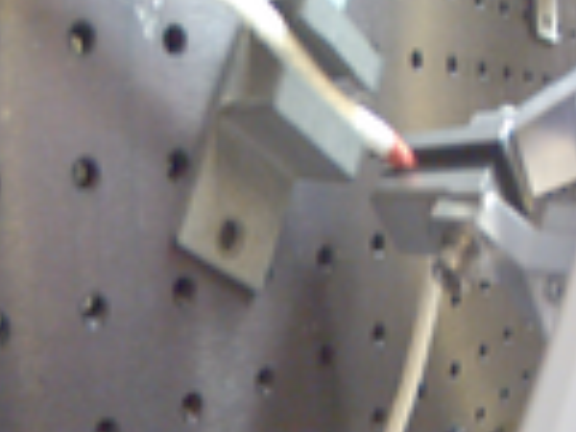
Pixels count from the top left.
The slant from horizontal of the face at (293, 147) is 89 degrees.
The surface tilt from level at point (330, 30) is 1 degree.
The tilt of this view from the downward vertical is 38 degrees.
